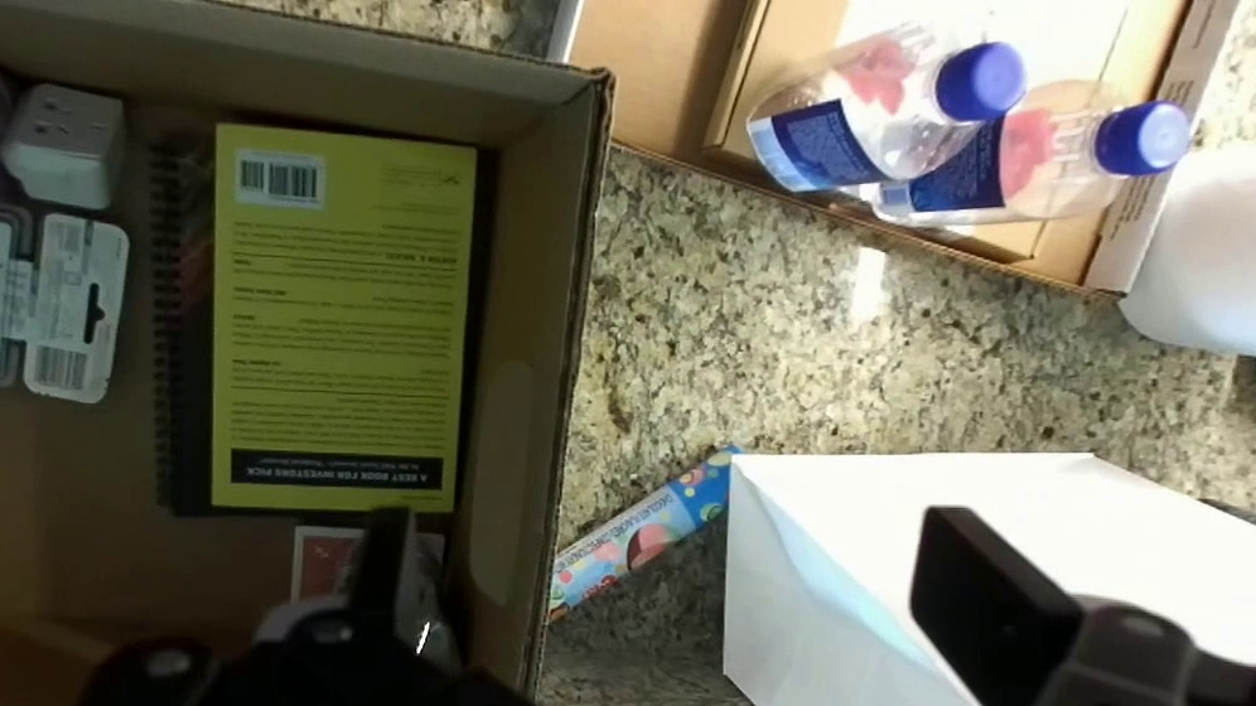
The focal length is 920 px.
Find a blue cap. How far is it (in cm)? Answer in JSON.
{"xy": [982, 71], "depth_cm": 37.3}
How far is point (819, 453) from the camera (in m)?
0.634
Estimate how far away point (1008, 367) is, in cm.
64.5
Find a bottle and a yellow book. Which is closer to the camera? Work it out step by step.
Bottle: at (865, 121), depth ≈ 42.6 cm
Yellow book: at (344, 209), depth ≈ 50.0 cm
Compare the depths: 42.6 < 50.0
Closer: bottle
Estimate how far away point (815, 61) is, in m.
0.519
